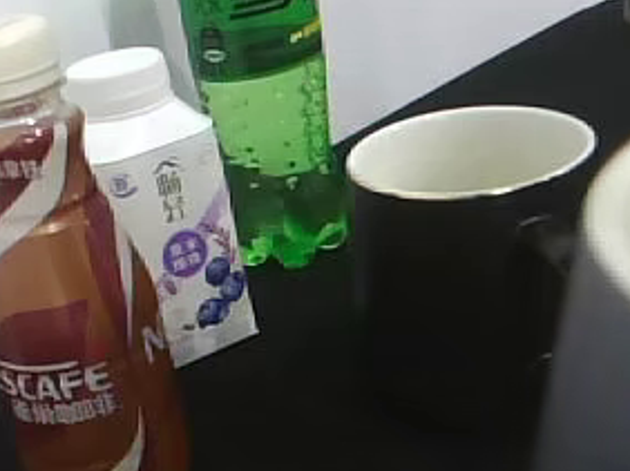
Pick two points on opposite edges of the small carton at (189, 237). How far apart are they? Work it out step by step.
Real size: about 12.5 cm
Endpoints: (112, 52), (235, 344)
Size in pixels = sqrt((235 - 112)^2 + (344 - 52)^2) = 317 px
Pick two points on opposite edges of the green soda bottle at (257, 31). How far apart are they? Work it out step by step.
Real size: about 5.7 cm
Endpoints: (188, 42), (320, 23)
Size in pixels = sqrt((320 - 188)^2 + (42 - 23)^2) = 133 px
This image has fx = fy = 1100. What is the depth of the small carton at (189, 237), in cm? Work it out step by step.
Distance = focal length * real size / size in pixels = 1100 * 12.5 / 317 = 43.4 cm
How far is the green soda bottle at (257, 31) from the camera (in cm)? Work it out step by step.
Distance = focal length * real size / size in pixels = 1100 * 5.7 / 133 = 47.1 cm
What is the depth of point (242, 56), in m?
0.461
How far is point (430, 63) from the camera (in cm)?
68.0
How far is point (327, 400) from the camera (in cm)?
39.8
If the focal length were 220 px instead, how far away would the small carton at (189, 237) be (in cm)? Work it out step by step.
Distance = focal length * real size / size in pixels = 220 * 12.5 / 317 = 8.7 cm
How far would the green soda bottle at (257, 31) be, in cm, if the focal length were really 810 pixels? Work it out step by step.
Distance = focal length * real size / size in pixels = 810 * 5.7 / 133 = 34.7 cm
